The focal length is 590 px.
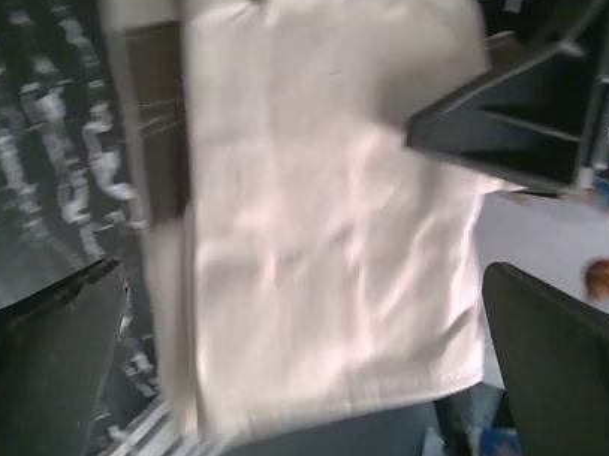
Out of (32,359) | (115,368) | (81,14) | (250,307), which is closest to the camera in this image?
(32,359)

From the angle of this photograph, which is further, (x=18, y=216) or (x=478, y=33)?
(x=18, y=216)

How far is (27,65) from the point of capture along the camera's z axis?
40.2 centimetres

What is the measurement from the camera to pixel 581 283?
0.792m

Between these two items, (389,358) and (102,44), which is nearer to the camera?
(389,358)

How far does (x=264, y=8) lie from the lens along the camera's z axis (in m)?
0.209

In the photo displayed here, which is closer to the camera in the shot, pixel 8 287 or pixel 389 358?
pixel 389 358

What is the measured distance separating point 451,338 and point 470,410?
97.7 cm

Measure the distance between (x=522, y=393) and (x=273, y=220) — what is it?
11.7 centimetres

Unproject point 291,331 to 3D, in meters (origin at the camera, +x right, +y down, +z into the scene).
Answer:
(-0.005, 0.039, 0.223)

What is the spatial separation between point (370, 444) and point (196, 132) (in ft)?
2.383

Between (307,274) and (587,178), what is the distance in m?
0.131

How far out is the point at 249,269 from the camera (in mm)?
217

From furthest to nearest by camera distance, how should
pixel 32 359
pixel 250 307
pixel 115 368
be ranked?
pixel 115 368 → pixel 250 307 → pixel 32 359

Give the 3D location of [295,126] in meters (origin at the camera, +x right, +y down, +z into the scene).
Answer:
(-0.003, -0.038, 0.216)

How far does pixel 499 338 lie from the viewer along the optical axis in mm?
139

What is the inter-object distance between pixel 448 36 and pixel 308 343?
136 mm

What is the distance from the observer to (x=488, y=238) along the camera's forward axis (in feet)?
2.743

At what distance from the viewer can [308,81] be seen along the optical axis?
216 millimetres

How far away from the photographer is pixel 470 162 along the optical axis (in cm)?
23.3

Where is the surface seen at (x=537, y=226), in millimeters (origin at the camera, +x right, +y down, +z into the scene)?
(316, -2, 793)

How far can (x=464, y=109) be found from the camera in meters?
0.227

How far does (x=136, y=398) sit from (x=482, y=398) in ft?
2.893
